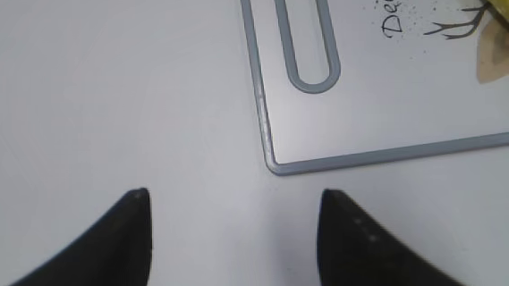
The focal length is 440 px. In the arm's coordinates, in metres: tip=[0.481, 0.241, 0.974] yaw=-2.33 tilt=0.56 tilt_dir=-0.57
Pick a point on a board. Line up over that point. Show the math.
Board: at (367, 82)
Spot straight below the gripper: (261, 200)
Gap right in the picture ≈ 0.082 m
Gap up in the picture ≈ 0.090 m
Picture right, in the arm's axes = (cos(yaw), sin(yaw)) = (cos(-2.33), sin(-2.33)) = (-0.688, -0.725)
Picture up, in the arm's axes = (-sin(yaw), cos(yaw)) = (0.725, -0.688)
Move = gap right * picture right + gap up * picture up = 0.082 * (-0.688, -0.725) + 0.090 * (0.725, -0.688) = (0.009, -0.121) m
New position = tip + move = (0.481, 0.241) + (0.009, -0.121) = (0.490, 0.120) m
Distance to move = sqrt(0.009^2 + (-0.121)^2) = 0.121 m
Lined up before the move (within 0.02 m)? 0.121 >= 0.02, so no
